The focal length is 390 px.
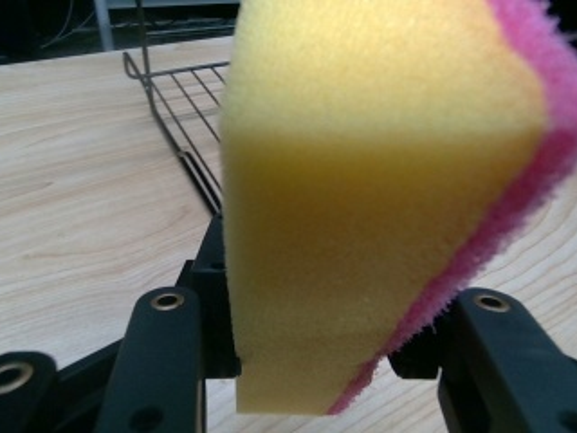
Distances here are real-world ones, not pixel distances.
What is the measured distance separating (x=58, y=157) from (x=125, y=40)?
172.6 cm

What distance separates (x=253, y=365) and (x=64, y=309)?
169 millimetres

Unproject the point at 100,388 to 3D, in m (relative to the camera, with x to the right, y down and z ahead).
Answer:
(-0.031, 0.028, 0.062)

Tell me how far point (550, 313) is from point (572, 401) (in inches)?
9.23

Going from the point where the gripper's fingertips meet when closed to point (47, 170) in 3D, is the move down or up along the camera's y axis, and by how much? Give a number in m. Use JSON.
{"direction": "up", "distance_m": 0.040}

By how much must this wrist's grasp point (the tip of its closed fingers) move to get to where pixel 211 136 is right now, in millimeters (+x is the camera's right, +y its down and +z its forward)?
(-66, -73, 201)

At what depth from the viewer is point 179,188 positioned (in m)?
0.269

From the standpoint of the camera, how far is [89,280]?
0.211 m

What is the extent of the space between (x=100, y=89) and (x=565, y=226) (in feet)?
1.298

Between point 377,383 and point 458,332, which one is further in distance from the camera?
point 377,383

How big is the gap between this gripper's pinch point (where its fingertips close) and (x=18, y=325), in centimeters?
16.4

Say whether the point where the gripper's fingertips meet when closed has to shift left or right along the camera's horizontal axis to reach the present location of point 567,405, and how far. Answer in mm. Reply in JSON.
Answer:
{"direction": "right", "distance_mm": 31}

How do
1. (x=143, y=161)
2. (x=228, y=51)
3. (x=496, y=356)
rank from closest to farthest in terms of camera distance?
(x=496, y=356) → (x=143, y=161) → (x=228, y=51)

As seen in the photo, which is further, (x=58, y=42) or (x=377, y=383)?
(x=58, y=42)

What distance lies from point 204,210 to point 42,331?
115mm

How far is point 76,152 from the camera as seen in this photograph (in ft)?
0.911

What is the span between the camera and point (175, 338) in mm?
60

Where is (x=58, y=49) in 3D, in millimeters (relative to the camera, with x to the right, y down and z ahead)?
(-962, -698, 1576)

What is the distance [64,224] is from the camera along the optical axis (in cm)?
23.3

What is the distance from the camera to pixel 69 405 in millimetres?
59

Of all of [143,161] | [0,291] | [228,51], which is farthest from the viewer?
[228,51]

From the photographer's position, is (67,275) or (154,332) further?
(67,275)

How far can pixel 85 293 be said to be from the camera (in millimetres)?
205

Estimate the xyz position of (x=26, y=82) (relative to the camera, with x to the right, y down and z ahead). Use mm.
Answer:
(-230, -118, 329)

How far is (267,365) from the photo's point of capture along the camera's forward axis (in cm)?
7.1

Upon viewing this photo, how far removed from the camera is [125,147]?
290mm

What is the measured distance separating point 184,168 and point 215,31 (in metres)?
1.955
